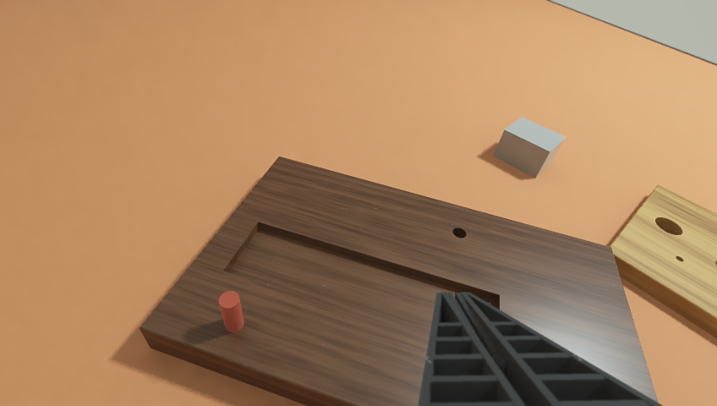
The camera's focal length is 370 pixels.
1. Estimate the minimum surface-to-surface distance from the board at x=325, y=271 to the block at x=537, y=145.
8 centimetres
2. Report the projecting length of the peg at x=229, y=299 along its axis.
2 centimetres
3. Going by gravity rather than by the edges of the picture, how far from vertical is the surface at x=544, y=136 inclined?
90 deg
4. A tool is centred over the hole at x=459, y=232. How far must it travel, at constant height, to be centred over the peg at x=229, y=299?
13 centimetres
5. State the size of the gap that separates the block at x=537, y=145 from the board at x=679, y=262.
7 centimetres
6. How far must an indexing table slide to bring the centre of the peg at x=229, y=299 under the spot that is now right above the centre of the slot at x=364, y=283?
6 centimetres
